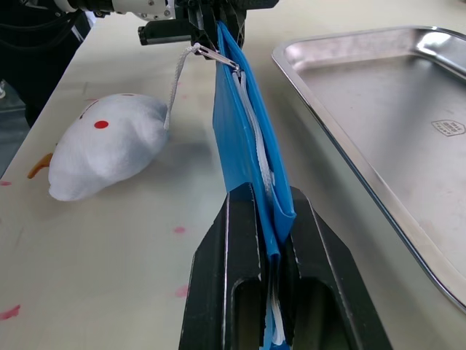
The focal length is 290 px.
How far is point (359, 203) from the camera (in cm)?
17.6
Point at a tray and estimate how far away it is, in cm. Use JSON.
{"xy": [384, 90], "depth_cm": 27.7}
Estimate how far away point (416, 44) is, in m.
0.32
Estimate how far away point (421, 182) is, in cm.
18.9
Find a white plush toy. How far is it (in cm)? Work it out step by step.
Pixel: (119, 134)
Endpoints: (61, 200), (151, 97)
Span in the image = √((151 - 61)² + (200 - 97)²) = 137 px
True span ≈ 8.7 cm
Depth = focal length · true span / span in the image = 290 · 8.7 / 137 = 18.4 cm
